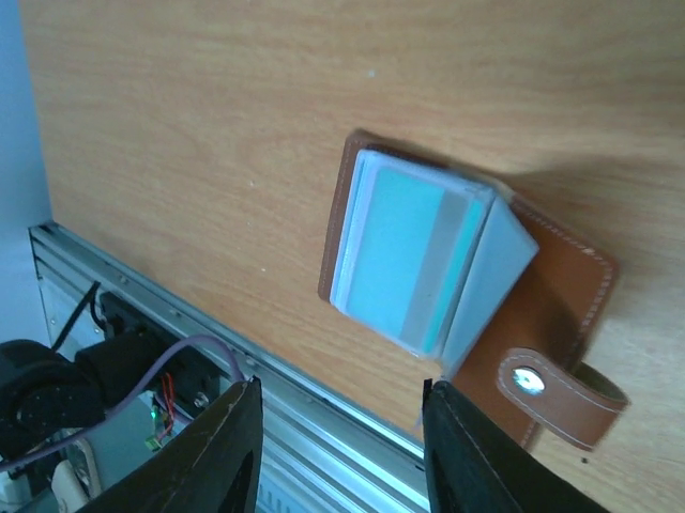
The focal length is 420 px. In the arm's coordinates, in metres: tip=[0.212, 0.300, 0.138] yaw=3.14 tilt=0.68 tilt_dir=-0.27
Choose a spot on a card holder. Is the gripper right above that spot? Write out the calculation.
Card holder: at (524, 374)
Going straight down, the gripper lands at: (485, 289)
Gap right in the picture ≈ 0.024 m
Gap up in the picture ≈ -0.016 m
Picture right, in the arm's axes = (cos(yaw), sin(yaw)) = (cos(3.14), sin(3.14)) = (-1.000, 0.002)
Picture up, in the arm's axes = (-sin(yaw), cos(yaw)) = (-0.002, -1.000)
Move = gap right · picture right + gap up · picture up = 0.024 · (-1.000, 0.002) + (-0.016) · (-0.002, -1.000) = (-0.024, 0.016) m
Goal = tip + move = (0.212, 0.300) + (-0.024, 0.016) = (0.188, 0.316) m
Length of the move = √((-0.024)² + 0.016²) = 0.029 m
Lined up (within 0.02 m)? 0.029 ≥ 0.02, so no
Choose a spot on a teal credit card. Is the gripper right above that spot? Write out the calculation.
Teal credit card: at (426, 229)
Going straight down, the gripper lands at: (485, 289)
Gap right in the picture ≈ -0.038 m
Gap up in the picture ≈ 0.014 m
Picture right, in the arm's axes = (cos(yaw), sin(yaw)) = (cos(3.14), sin(3.14)) = (-1.000, 0.002)
Picture up, in the arm's axes = (-sin(yaw), cos(yaw)) = (-0.002, -1.000)
Move = gap right · picture right + gap up · picture up = -0.038 · (-1.000, 0.002) + 0.014 · (-0.002, -1.000) = (0.038, -0.014) m
Goal = tip + move = (0.212, 0.300) + (0.038, -0.014) = (0.250, 0.286) m
Length of the move = √(0.038² + (-0.014)²) = 0.040 m
Lined up (within 0.02 m)? 0.040 ≥ 0.02, so no
